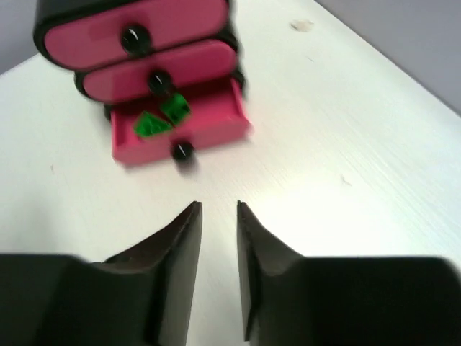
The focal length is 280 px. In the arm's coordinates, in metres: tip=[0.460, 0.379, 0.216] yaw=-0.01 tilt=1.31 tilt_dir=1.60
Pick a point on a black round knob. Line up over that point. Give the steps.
Black round knob: at (137, 42)
Spot straight below the gripper: (250, 259)
Offset right in the picture ≈ -0.088 m
Offset up in the picture ≈ 0.174 m
Picture right, in the arm's axes = (cos(yaw), sin(yaw)) = (cos(-0.01), sin(-0.01)) = (1.000, -0.010)
Picture up, in the arm's axes = (-sin(yaw), cos(yaw)) = (0.010, 1.000)
Move = offset right × picture right + offset up × picture up = -0.088 × (1.000, -0.010) + 0.174 × (0.010, 1.000) = (-0.086, 0.175) m
Goal = tip + move = (0.460, 0.379) + (-0.086, 0.175) = (0.374, 0.554) m
Distance to move = √((-0.086)² + 0.175²) = 0.195 m
Lined up already (within 0.02 m)? 0.195 ≥ 0.02, so no
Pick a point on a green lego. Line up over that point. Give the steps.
Green lego: at (176, 108)
Spot straight below the gripper: (250, 259)
Offset right in the picture ≈ -0.086 m
Offset up in the picture ≈ 0.181 m
Picture right, in the arm's axes = (cos(yaw), sin(yaw)) = (cos(-0.01), sin(-0.01)) = (1.000, -0.010)
Picture up, in the arm's axes = (-sin(yaw), cos(yaw)) = (0.010, 1.000)
Move = offset right × picture right + offset up × picture up = -0.086 × (1.000, -0.010) + 0.181 × (0.010, 1.000) = (-0.084, 0.182) m
Goal = tip + move = (0.460, 0.379) + (-0.084, 0.182) = (0.376, 0.561) m
Distance to move = √((-0.084)² + 0.182²) = 0.200 m
Lined up already (within 0.02 m)? 0.200 ≥ 0.02, so no
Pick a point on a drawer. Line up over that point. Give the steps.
Drawer: at (82, 35)
Spot straight below the gripper: (250, 259)
Offset right in the picture ≈ -0.142 m
Offset up in the picture ≈ 0.187 m
Picture right, in the arm's axes = (cos(yaw), sin(yaw)) = (cos(-0.01), sin(-0.01)) = (1.000, -0.010)
Picture up, in the arm's axes = (-sin(yaw), cos(yaw)) = (0.010, 1.000)
Move = offset right × picture right + offset up × picture up = -0.142 × (1.000, -0.010) + 0.187 × (0.010, 1.000) = (-0.140, 0.188) m
Goal = tip + move = (0.460, 0.379) + (-0.140, 0.188) = (0.320, 0.567) m
Distance to move = √((-0.140)² + 0.188²) = 0.234 m
Lined up already (within 0.02 m)? 0.234 ≥ 0.02, so no
